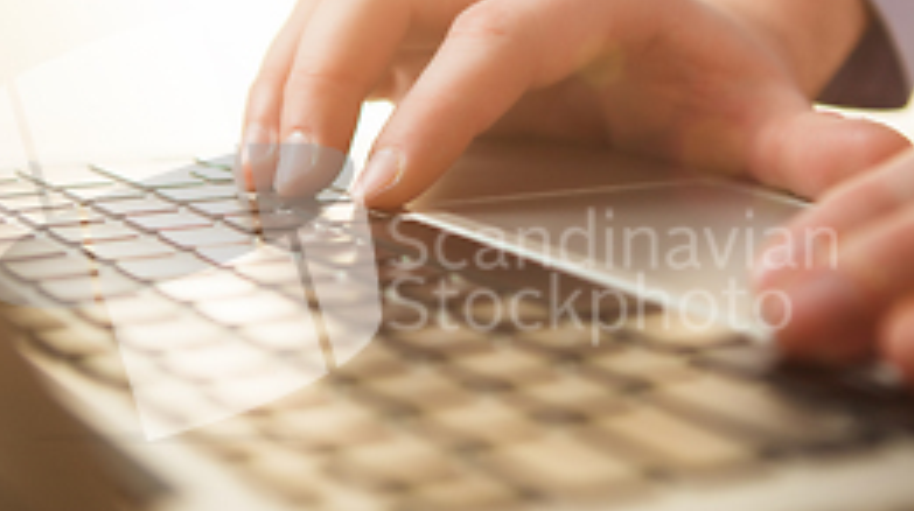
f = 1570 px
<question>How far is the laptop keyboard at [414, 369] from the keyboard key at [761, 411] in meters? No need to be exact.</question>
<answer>approximately 0.06 m</answer>
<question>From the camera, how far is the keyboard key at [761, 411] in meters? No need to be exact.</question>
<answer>approximately 0.25 m</answer>
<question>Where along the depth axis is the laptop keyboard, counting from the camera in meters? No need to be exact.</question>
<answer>approximately 0.27 m</answer>
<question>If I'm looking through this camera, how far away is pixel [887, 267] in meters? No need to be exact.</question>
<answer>approximately 0.29 m</answer>
